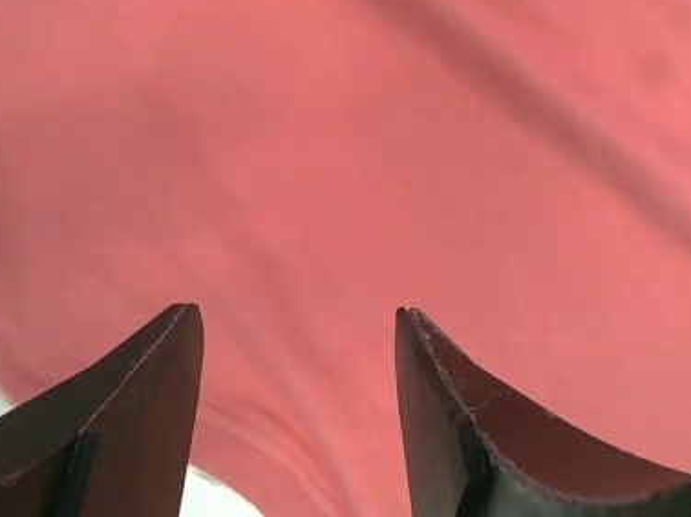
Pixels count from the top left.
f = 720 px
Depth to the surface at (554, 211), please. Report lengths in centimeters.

26.1 centimeters.

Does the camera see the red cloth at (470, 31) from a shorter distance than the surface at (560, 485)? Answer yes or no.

No.

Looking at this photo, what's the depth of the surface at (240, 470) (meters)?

0.286 meters.

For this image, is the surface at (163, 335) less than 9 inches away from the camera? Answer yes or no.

Yes.

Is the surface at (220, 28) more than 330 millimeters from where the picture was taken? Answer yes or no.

No.

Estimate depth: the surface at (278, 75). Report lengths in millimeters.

237 millimeters.

